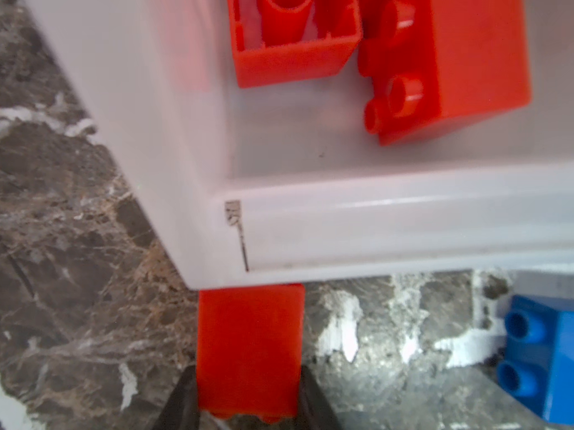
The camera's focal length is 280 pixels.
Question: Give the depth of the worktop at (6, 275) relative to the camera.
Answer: Approx. 3.5 in.

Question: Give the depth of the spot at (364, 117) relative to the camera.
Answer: Approx. 3.6 in.

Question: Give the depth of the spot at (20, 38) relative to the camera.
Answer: Approx. 3.4 in.

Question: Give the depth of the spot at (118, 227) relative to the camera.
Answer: Approx. 3.6 in.

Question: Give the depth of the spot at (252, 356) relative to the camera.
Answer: Approx. 3.3 in.

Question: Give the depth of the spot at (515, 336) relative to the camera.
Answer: Approx. 4.0 in.

